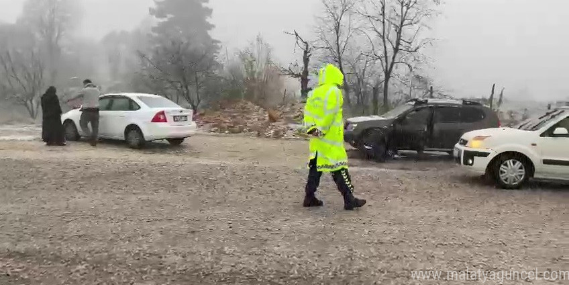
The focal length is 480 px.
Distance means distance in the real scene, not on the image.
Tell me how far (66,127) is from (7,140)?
1727 millimetres

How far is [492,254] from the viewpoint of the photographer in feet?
14.5

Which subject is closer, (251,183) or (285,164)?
(251,183)

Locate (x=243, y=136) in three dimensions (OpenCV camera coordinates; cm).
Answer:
(-151, -24, 1781)

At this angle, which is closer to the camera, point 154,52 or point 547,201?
point 547,201

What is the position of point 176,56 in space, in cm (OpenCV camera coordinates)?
(-700, -557, 3100)

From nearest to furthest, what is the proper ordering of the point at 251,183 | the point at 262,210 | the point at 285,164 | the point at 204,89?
the point at 262,210, the point at 251,183, the point at 285,164, the point at 204,89

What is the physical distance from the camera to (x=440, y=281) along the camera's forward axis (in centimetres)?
379

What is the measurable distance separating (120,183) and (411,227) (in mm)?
4441

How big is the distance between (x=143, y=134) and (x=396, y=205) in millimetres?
7419

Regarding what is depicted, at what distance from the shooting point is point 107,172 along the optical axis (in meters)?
8.10

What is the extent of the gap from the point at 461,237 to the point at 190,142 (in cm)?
1065

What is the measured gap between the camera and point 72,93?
1133 inches

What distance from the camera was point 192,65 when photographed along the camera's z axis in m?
30.8

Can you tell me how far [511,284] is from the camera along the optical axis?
3754 millimetres

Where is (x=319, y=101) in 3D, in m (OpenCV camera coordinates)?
(0.41, -0.48, 5.58)

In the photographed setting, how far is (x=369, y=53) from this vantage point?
3188 centimetres

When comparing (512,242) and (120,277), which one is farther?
(512,242)

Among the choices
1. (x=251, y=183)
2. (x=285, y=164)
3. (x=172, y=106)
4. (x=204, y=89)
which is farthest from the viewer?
(x=204, y=89)

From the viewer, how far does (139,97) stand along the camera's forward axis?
1241 centimetres

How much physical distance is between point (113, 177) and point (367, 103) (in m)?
26.1

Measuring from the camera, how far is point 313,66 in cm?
3128

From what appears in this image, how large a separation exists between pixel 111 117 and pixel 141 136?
1175mm
